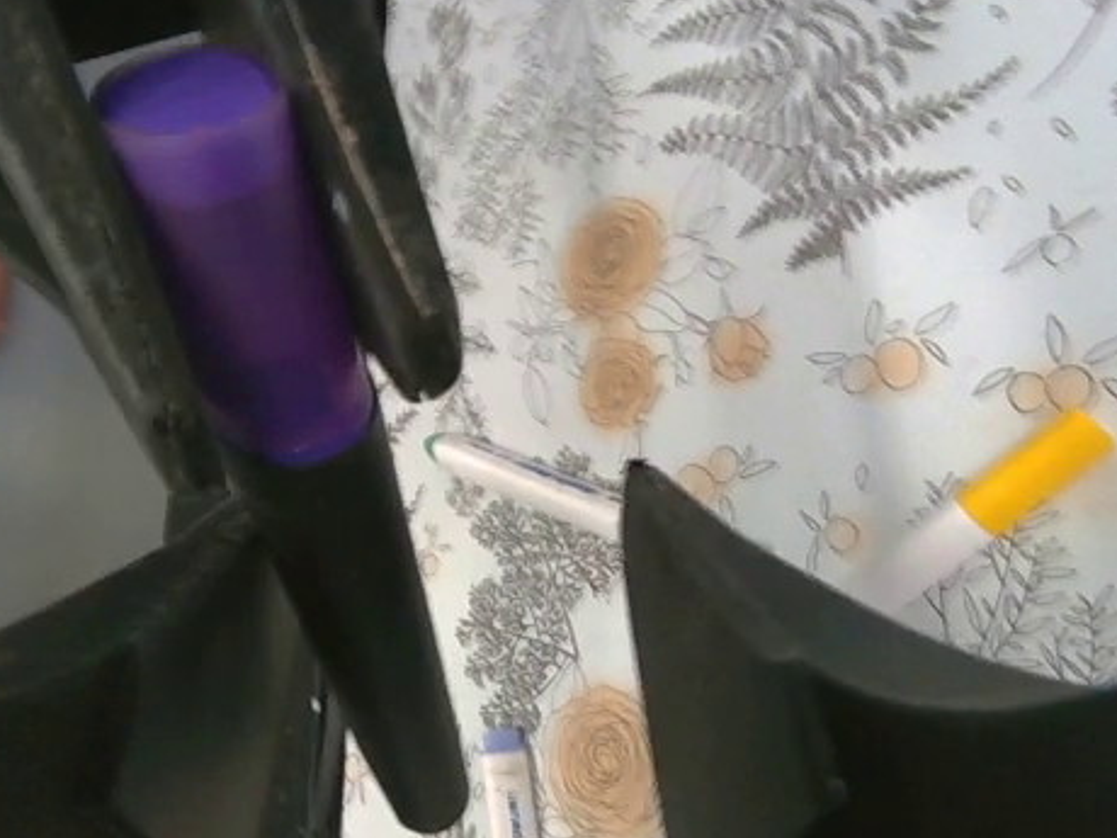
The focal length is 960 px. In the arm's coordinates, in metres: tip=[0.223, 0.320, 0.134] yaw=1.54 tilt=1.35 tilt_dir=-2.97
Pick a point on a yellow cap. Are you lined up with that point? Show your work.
Yellow cap: at (1038, 470)
Spot straight below the gripper: (796, 588)
Offset right in the picture ≈ 0.059 m
Offset up in the picture ≈ 0.016 m
Picture right, in the arm's axes = (cos(yaw), sin(yaw)) = (cos(1.54), sin(1.54)) = (0.031, 1.000)
Picture up, in the arm's axes = (-sin(yaw), cos(yaw)) = (-1.000, 0.031)
Move = offset right * picture right + offset up * picture up = 0.059 * (0.031, 1.000) + 0.016 * (-1.000, 0.031) = (-0.014, 0.059) m
Target = tip + move = (0.223, 0.320) + (-0.014, 0.059) = (0.209, 0.379) m
Length of the move = sqrt((-0.014)^2 + 0.059^2) = 0.061 m
Lined up (within 0.02 m)? 0.061 >= 0.02, so no
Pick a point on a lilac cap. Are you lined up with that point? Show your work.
Lilac cap: at (195, 117)
Spot straight below the gripper: (796, 588)
Offset right in the picture ≈ 0.041 m (as if seen from straight overhead; perspective puts the point's pixel left of the landing spot)
Offset up in the picture ≈ 0.005 m
Picture right, in the arm's axes = (cos(yaw), sin(yaw)) = (cos(1.54), sin(1.54)) = (0.031, 1.000)
Picture up, in the arm's axes = (-sin(yaw), cos(yaw)) = (-1.000, 0.031)
Move = offset right * picture right + offset up * picture up = 0.041 * (0.031, 1.000) + 0.005 * (-1.000, 0.031) = (-0.004, 0.041) m
Target = tip + move = (0.223, 0.320) + (-0.004, 0.041) = (0.219, 0.361) m
Length of the move = sqrt((-0.004)^2 + 0.041^2) = 0.041 m
Lined up (within 0.02 m)? 0.041 >= 0.02, so no
